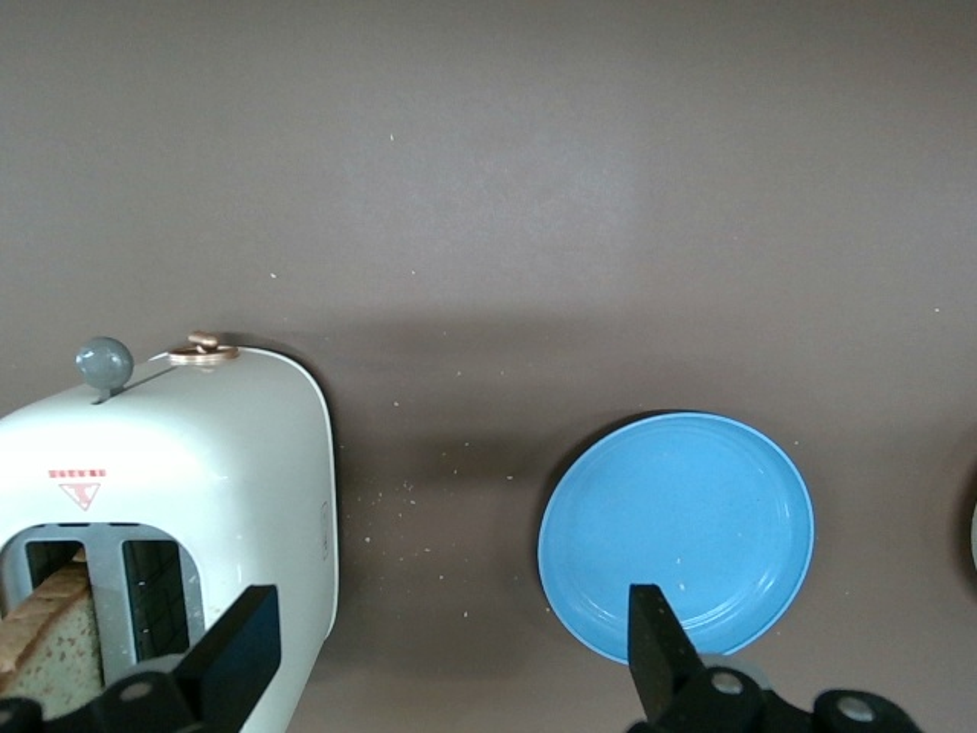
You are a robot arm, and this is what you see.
Would a sideways shift to the camera's left take the gripper away from or toward the toaster? Toward
Is the right half of the image free of the toaster? Yes
